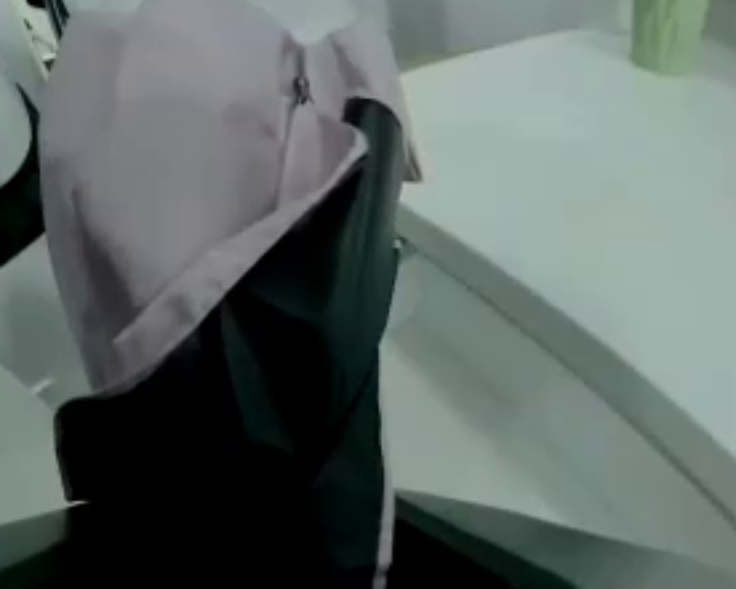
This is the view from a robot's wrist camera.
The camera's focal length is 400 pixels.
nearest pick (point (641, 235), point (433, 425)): point (641, 235)
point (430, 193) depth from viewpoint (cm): 17.3
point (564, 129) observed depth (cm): 21.2
